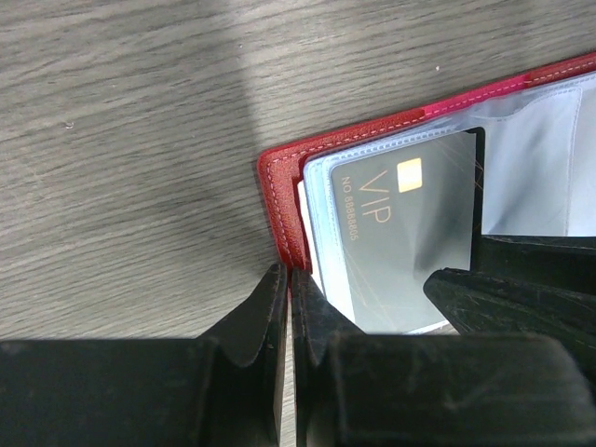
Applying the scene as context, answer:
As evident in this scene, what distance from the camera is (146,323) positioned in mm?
143

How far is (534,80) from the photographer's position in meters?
0.15

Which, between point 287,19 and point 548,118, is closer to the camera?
point 287,19

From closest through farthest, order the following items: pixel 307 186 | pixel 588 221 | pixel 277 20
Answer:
1. pixel 277 20
2. pixel 307 186
3. pixel 588 221

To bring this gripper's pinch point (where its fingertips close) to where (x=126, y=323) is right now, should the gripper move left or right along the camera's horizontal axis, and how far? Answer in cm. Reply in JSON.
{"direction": "left", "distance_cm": 5.6}

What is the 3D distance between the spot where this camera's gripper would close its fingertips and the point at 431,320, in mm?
74

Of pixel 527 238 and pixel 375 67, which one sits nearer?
pixel 375 67

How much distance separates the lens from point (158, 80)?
10.7 cm

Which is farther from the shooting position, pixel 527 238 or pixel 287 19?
pixel 527 238

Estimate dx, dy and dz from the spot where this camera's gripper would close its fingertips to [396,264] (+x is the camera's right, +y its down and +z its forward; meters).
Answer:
(0.042, -0.003, 0.006)

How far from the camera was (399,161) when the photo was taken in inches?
5.35

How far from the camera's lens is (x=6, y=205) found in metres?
0.11

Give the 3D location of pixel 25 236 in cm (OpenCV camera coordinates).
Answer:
(-7.9, 0.4, 11.4)

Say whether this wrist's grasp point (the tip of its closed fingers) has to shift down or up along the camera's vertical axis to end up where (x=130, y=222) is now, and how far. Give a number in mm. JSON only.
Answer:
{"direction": "up", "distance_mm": 19}

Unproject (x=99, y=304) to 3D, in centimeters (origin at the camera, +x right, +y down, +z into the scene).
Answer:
(-6.6, 2.7, 13.3)

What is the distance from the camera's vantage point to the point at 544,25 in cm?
13.9

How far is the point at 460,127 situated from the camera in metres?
0.14

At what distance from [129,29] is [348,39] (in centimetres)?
6.0

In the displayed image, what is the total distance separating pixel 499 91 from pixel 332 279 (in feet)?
0.30

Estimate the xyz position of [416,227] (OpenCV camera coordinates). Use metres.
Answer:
(0.044, 0.002, 0.150)

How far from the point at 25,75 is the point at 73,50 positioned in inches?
0.51

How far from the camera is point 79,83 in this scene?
0.10 meters

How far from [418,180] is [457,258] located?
0.140ft

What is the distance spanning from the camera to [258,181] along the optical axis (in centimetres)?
13.1

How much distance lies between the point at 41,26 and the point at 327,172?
85mm

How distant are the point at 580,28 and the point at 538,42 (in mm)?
18

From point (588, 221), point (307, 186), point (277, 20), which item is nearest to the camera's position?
point (277, 20)
